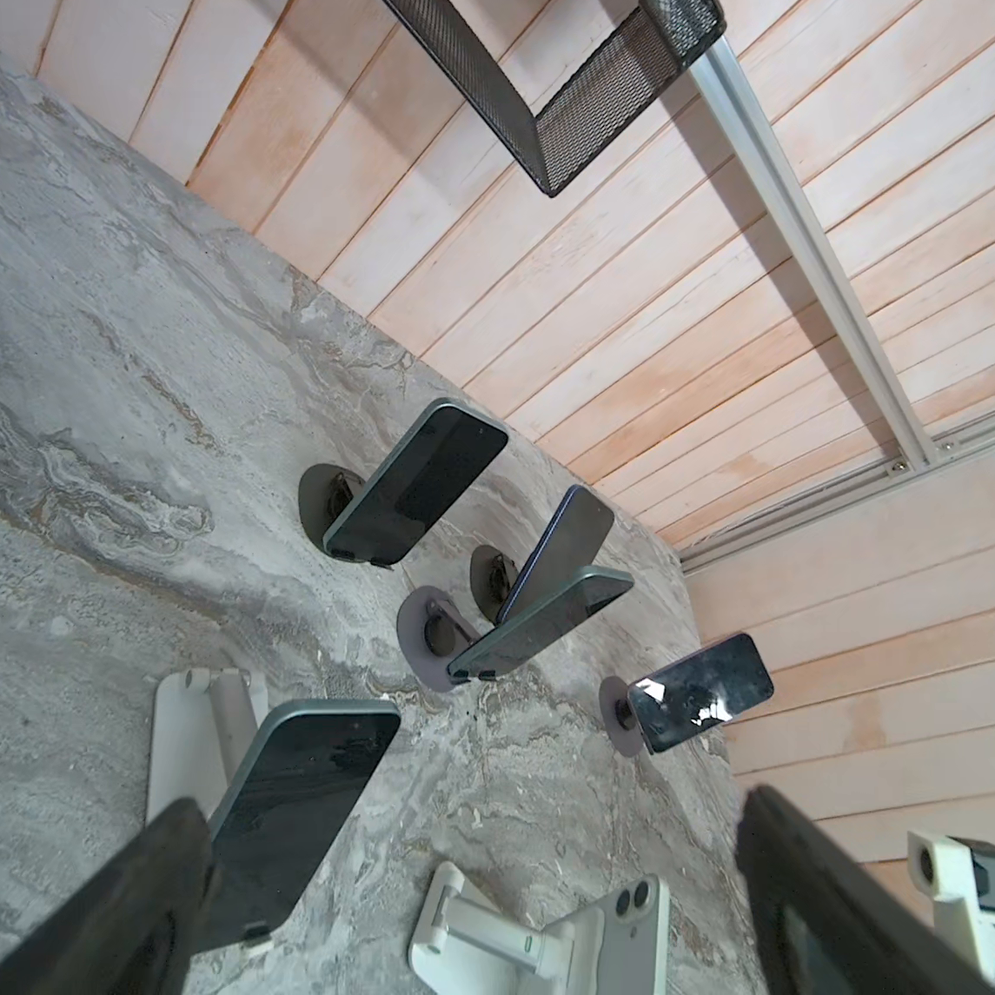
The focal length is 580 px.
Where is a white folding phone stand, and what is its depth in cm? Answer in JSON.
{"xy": [474, 953], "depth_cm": 40.6}
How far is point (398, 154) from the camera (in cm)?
52.7
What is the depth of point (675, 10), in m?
0.335
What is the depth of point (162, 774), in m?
0.312
